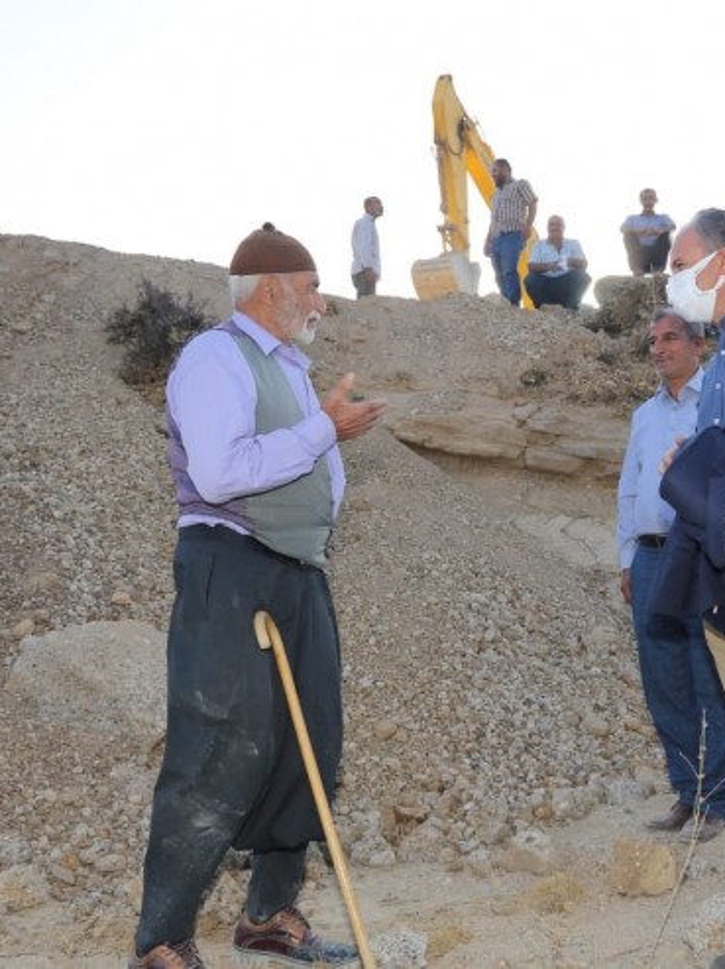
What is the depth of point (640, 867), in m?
3.986
